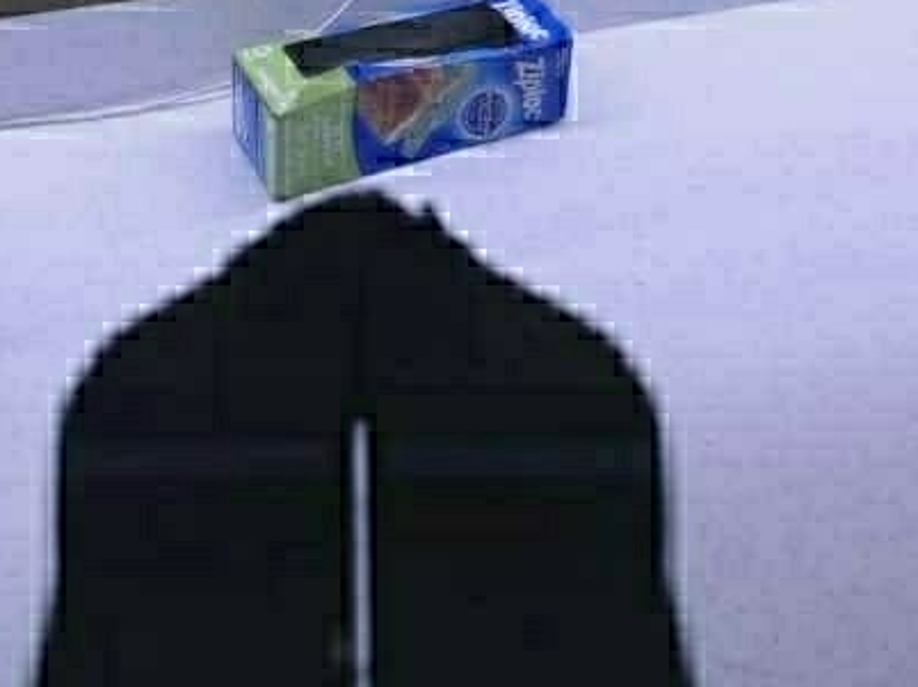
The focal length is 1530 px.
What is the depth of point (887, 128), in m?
0.853
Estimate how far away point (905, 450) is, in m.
0.688
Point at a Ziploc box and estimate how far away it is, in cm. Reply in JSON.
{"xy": [309, 92], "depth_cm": 74.3}
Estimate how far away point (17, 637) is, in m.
0.596
